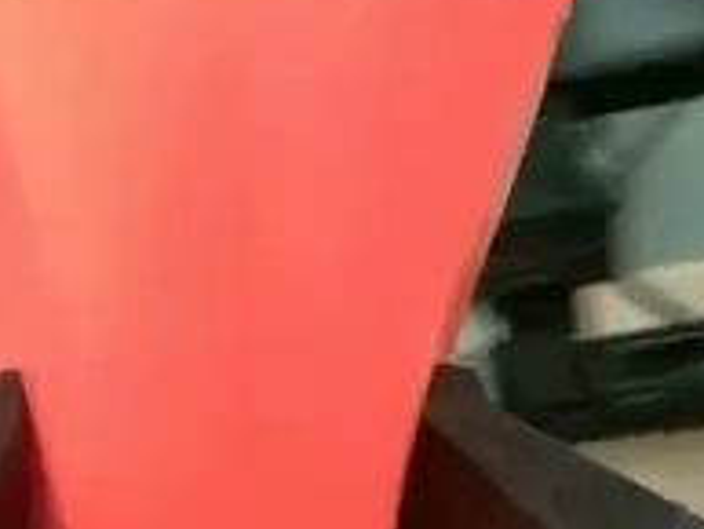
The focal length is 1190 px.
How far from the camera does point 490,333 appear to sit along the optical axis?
0.665 m

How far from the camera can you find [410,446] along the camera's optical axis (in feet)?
0.316

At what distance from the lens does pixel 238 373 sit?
0.303 feet

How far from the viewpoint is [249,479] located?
0.308 ft

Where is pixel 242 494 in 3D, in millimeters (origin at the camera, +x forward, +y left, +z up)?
(94, 9, -18)

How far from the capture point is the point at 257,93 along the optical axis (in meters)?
0.089

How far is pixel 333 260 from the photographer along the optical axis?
0.307 feet

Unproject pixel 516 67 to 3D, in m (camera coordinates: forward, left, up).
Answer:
(0.101, -0.013, 0.016)

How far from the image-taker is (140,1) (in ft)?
0.285

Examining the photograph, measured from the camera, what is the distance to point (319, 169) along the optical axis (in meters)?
0.092

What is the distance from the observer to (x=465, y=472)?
0.290 feet

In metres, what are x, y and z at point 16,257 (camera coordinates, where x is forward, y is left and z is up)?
(0.093, 0.027, 0.001)
